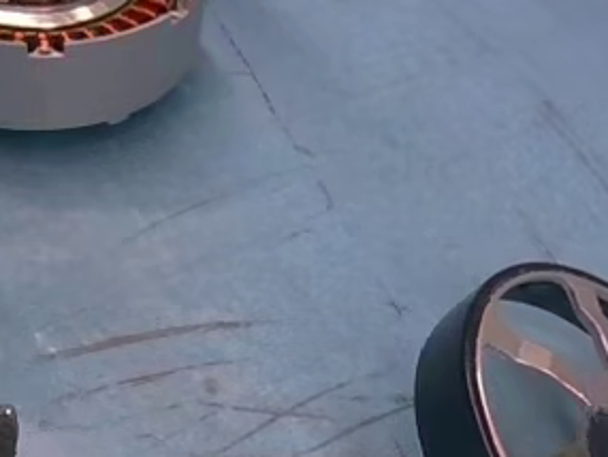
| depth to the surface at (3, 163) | 21.1 centimeters |
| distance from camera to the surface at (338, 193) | 23.5 centimeters |
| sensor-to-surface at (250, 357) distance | 19.1 centimeters |
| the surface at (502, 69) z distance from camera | 29.3 centimeters |
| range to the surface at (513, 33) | 31.0 centimeters |
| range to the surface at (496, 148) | 26.5 centimeters |
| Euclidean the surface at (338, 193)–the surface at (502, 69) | 9.1 centimeters |
